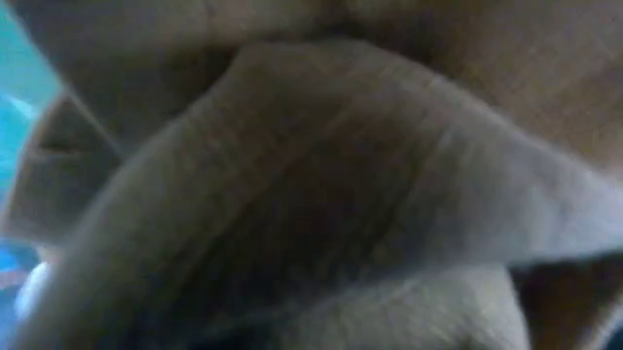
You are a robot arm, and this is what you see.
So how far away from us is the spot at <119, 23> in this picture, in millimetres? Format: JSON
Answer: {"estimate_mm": 69}
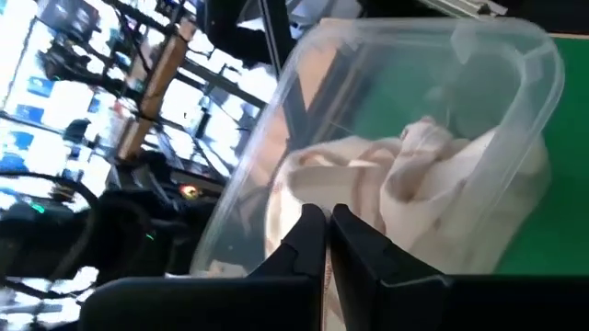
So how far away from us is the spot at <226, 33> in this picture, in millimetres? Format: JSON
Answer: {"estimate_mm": 1845}
